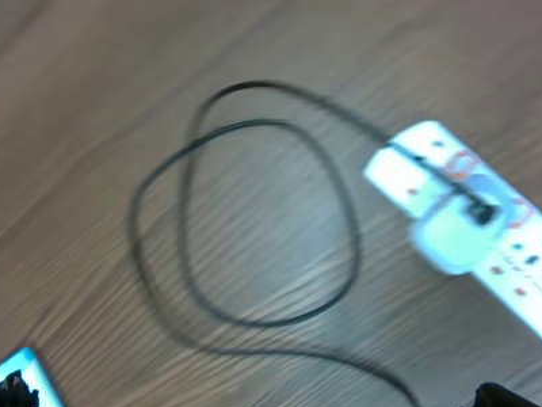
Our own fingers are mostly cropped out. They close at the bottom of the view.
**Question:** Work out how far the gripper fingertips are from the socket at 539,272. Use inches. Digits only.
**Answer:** 11.9

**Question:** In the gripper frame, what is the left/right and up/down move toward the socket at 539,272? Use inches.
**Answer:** right 8.0, down 3.2

